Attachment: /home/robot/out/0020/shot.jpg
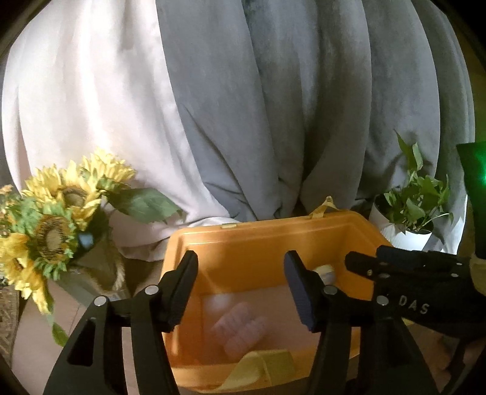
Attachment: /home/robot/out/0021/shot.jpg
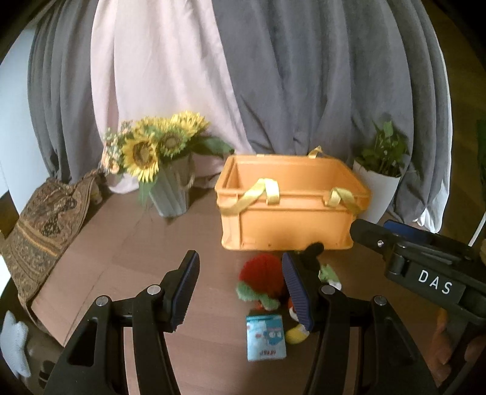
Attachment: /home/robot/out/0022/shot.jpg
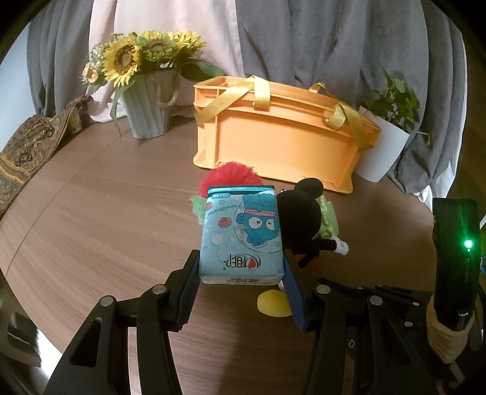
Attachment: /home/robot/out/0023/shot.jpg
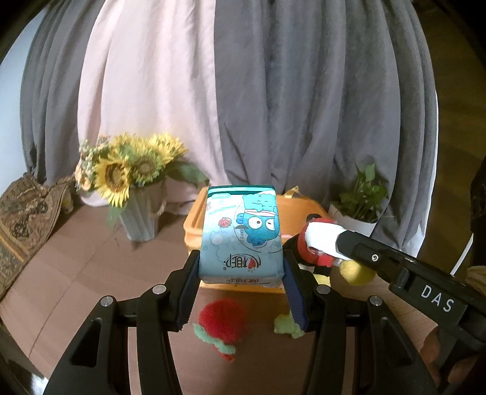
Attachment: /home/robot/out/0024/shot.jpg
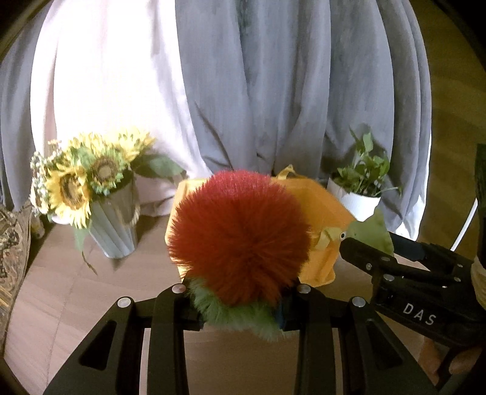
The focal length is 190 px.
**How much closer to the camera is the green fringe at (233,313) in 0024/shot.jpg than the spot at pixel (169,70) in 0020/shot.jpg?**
18 centimeters.

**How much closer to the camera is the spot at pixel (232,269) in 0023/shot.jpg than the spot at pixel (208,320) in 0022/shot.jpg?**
5 centimeters.

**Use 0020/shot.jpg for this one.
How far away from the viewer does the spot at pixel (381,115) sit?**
26 centimeters.

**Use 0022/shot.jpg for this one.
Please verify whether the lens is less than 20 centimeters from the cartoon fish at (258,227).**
Yes.

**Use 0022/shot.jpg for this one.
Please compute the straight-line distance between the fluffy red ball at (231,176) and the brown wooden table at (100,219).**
20 centimeters.

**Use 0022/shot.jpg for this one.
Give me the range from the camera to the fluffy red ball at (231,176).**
19 centimeters.

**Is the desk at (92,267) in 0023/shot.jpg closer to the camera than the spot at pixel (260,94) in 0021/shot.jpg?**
Yes.

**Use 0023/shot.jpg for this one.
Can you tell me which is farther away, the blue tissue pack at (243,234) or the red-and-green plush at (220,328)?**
The red-and-green plush.

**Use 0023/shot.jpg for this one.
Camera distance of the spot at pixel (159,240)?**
45 centimeters.

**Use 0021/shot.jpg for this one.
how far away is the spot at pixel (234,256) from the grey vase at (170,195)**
22 centimeters.

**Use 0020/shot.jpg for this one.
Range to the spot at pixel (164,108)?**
27 centimeters.

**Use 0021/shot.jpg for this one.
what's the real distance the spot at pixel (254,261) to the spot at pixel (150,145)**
28 centimeters.

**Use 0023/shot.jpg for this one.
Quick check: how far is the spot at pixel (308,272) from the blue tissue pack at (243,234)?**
4 centimeters.

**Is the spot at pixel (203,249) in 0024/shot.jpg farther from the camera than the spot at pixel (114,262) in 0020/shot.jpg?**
No.

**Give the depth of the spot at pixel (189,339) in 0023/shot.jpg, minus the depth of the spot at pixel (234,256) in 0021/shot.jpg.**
-13 centimeters.

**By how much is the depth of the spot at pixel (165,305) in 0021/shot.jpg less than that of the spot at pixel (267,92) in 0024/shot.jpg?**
28 centimeters.

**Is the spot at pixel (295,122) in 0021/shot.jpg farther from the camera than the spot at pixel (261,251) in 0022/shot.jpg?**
Yes.

